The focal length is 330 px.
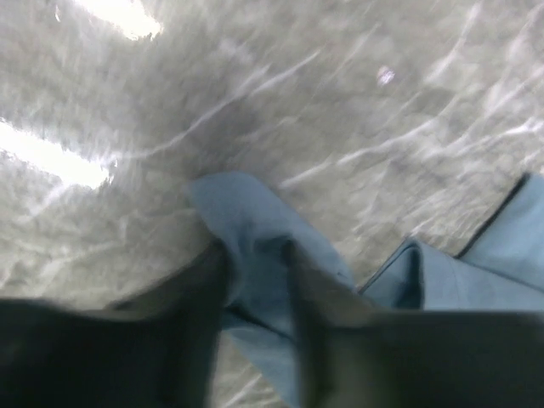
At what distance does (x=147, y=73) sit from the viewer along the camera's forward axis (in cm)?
11.9

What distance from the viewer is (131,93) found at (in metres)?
0.120

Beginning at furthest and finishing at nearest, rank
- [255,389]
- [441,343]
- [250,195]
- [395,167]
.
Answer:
[255,389] → [395,167] → [250,195] → [441,343]

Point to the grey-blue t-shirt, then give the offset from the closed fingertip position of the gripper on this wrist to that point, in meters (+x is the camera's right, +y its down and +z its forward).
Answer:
(255,212), offset (-0.001, -0.015, -0.008)

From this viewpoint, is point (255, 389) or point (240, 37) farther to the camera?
point (255, 389)

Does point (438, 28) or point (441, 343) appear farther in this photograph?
point (438, 28)

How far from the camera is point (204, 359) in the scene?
0.105m

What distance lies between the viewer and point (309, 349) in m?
0.075

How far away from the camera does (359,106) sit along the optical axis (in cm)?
14.7

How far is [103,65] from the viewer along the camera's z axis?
11.4 cm

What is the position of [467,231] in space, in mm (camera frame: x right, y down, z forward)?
(117, 15, 197)

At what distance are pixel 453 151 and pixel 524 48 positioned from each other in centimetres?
5.7

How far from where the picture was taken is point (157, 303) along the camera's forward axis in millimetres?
76

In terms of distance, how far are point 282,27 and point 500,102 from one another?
122 mm

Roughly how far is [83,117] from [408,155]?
143 millimetres

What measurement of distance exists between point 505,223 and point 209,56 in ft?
0.647

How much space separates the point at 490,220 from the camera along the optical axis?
199 millimetres

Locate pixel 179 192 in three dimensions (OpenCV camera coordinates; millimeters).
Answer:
(-38, -6, 138)
